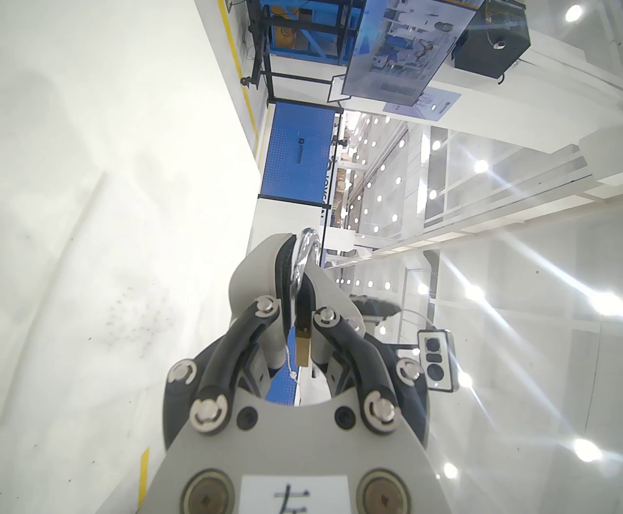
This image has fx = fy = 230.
So how far away from us is point 511,254 in this picture?
(A) 18.7ft
(B) 37.7ft
(C) 4.6ft
(D) 9.3ft
A
What's the range from the camera to point 526,199?
(A) 17.5ft
(B) 66.0ft
(C) 128.3ft
(D) 33.9ft
A
Pick the nearer of point 178,343 and point 294,61.
(A) point 294,61
(B) point 178,343
B
depth from camera for point 356,50
(A) 4.5ft
(B) 6.5ft
B
